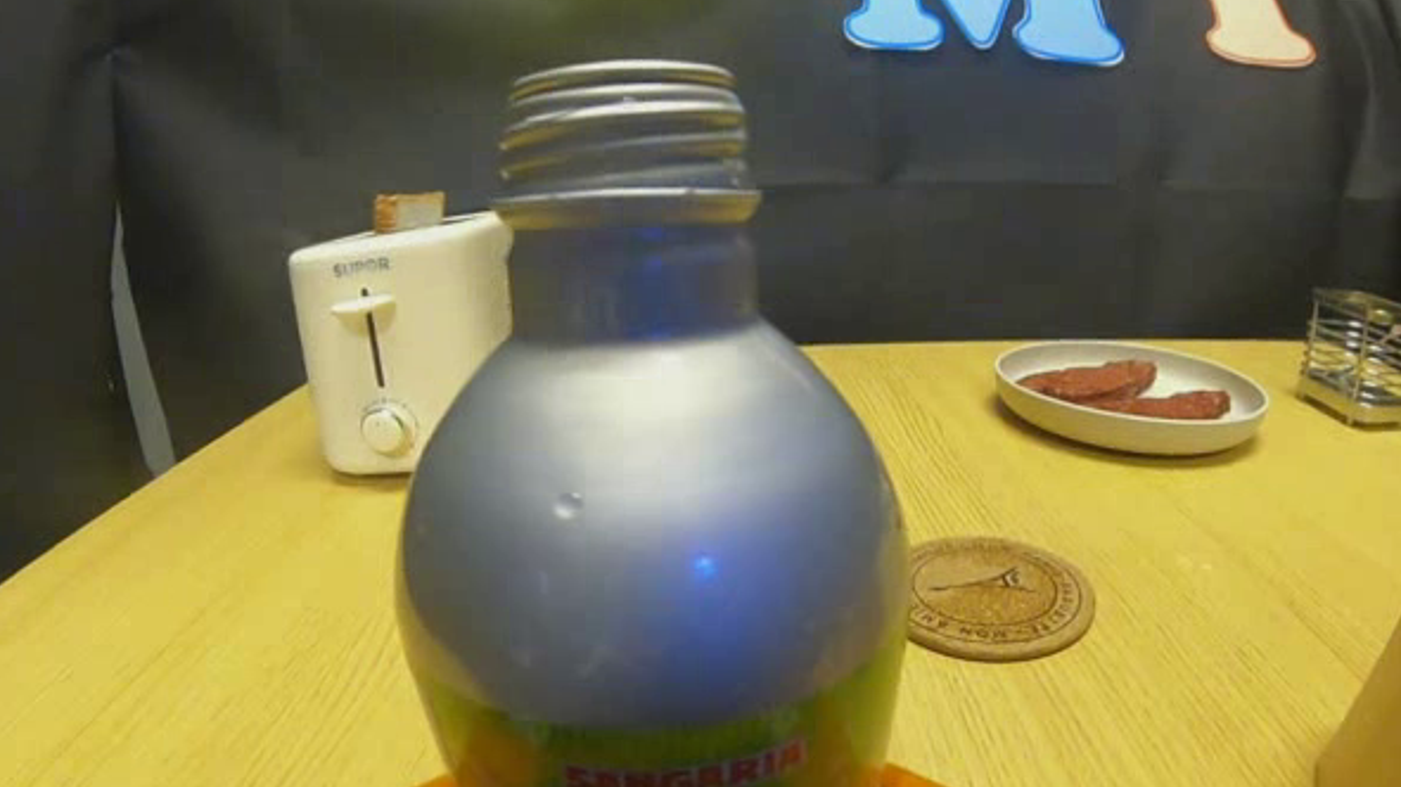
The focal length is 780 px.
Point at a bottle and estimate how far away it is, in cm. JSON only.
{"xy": [655, 515], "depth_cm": 7.6}
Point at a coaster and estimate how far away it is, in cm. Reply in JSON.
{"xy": [1003, 598], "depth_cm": 27.9}
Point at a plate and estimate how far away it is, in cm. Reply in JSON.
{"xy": [1098, 427], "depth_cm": 40.5}
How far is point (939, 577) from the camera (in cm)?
29.8
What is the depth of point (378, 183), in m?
0.709
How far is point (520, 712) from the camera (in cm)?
7.8
